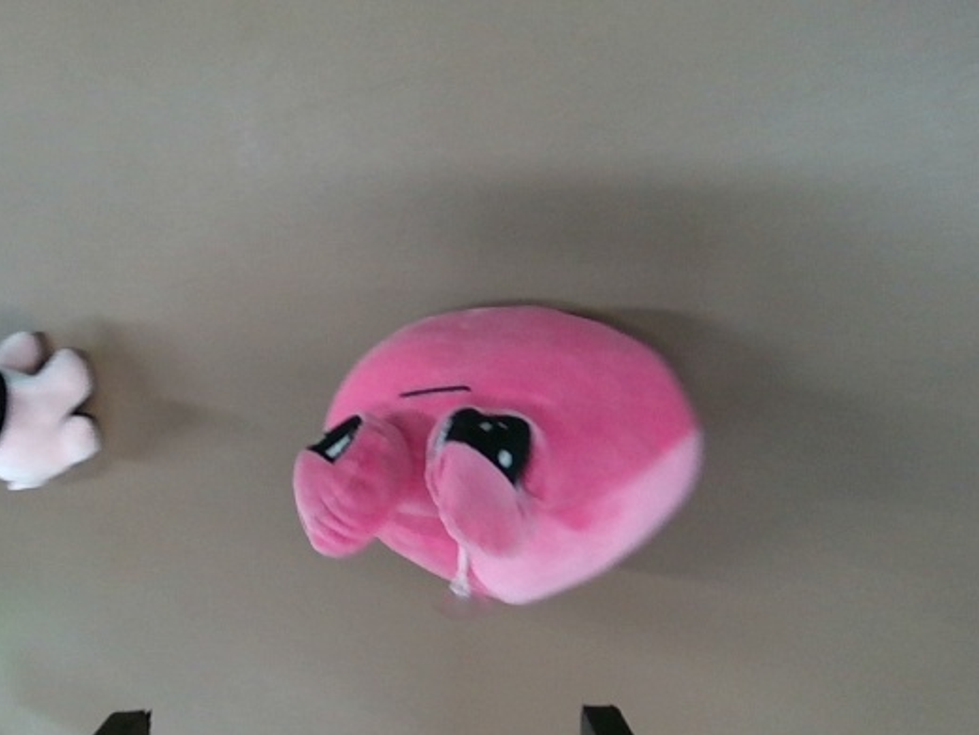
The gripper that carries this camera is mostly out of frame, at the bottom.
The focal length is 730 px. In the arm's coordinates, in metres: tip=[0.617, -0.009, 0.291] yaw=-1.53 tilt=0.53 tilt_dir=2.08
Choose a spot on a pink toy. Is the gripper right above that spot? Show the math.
Pink toy: pixel (513, 447)
Spot straight below the gripper: (550, 501)
Offset right in the image ≈ -0.011 m
Offset up in the image ≈ 0.024 m
Image right, in the arm's axes = (cos(yaw), sin(yaw)) = (cos(-1.53), sin(-1.53)) = (0.041, -0.999)
Image up, in the arm's axes = (-sin(yaw), cos(yaw)) = (0.999, 0.041)
Move = offset right * image right + offset up * image up = -0.011 * (0.041, -0.999) + 0.024 * (0.999, 0.041) = (0.024, 0.012) m
Goal = tip + move = (0.617, -0.009) + (0.024, 0.012) = (0.641, 0.003) m
Distance to move = sqrt(0.024^2 + 0.012^2) = 0.027 m
Lined up (within 0.02 m)? 0.027 >= 0.02, so no
